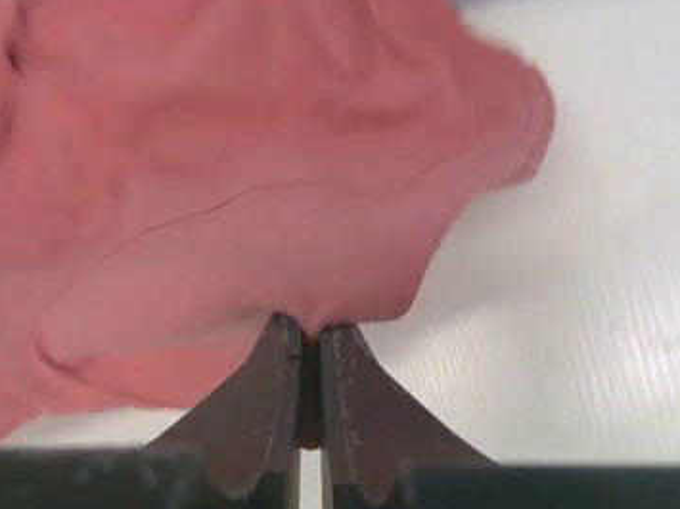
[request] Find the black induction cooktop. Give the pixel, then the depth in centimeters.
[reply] This photo doesn't show any black induction cooktop.
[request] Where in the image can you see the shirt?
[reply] x=204, y=167
